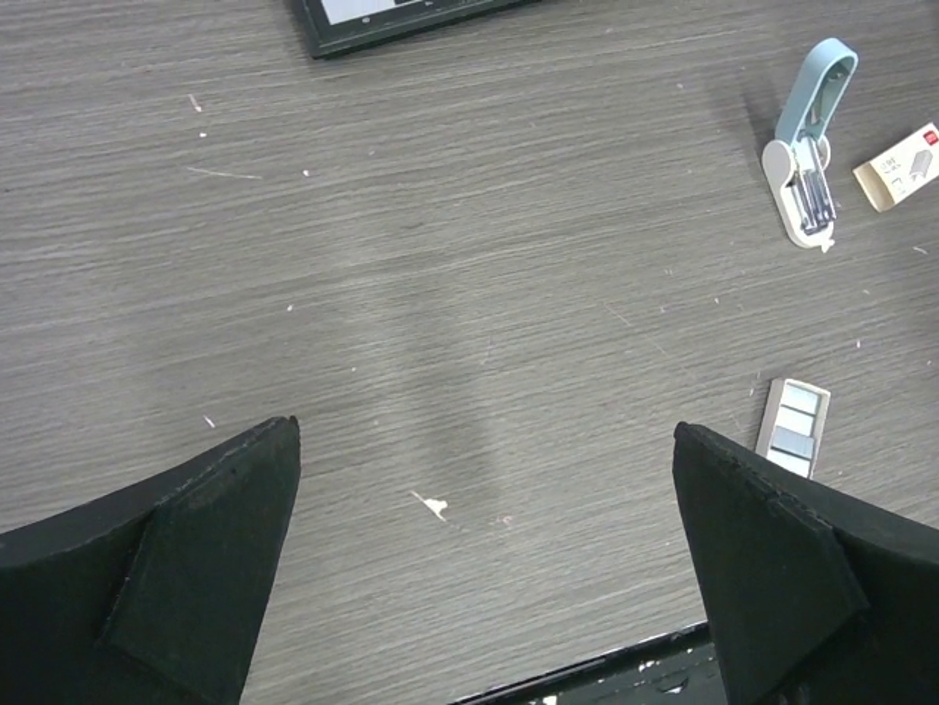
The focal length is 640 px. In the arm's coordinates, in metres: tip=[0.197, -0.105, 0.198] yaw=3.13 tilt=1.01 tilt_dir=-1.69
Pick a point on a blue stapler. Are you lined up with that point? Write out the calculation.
Blue stapler: at (795, 153)
Going straight down, the gripper lands at: (430, 436)
Gap right in the picture: about 0.203 m
Gap up in the picture: about 0.158 m
Picture right, in the arm's axes = (cos(yaw), sin(yaw)) = (cos(3.13), sin(3.13)) = (-1.000, 0.012)
Picture up, in the arm's axes = (-sin(yaw), cos(yaw)) = (-0.012, -1.000)
Move = gap right * picture right + gap up * picture up = 0.203 * (-1.000, 0.012) + 0.158 * (-0.012, -1.000) = (-0.205, -0.156) m
New position = tip + move = (0.197, -0.105) + (-0.205, -0.156) = (-0.008, -0.261) m
Length of the move = sqrt((-0.205)^2 + (-0.156)^2) = 0.258 m
Lined up (within 0.02 m)? 0.258 >= 0.02, so no
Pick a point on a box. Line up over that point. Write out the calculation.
Box: at (922, 157)
Going straight down, the gripper lands at: (430, 436)
Gap right in the picture: about 0.292 m
Gap up in the picture: about 0.165 m
Picture right, in the arm's axes = (cos(yaw), sin(yaw)) = (cos(3.13), sin(3.13)) = (-1.000, 0.012)
Picture up, in the arm's axes = (-sin(yaw), cos(yaw)) = (-0.012, -1.000)
Move = gap right * picture right + gap up * picture up = 0.292 * (-1.000, 0.012) + 0.165 * (-0.012, -1.000) = (-0.294, -0.161) m
New position = tip + move = (0.197, -0.105) + (-0.294, -0.161) = (-0.097, -0.266) m
Length of the move = sqrt((-0.294)^2 + (-0.161)^2) = 0.335 m
Lined up before the move (within 0.02 m)? 0.335 >= 0.02, so no
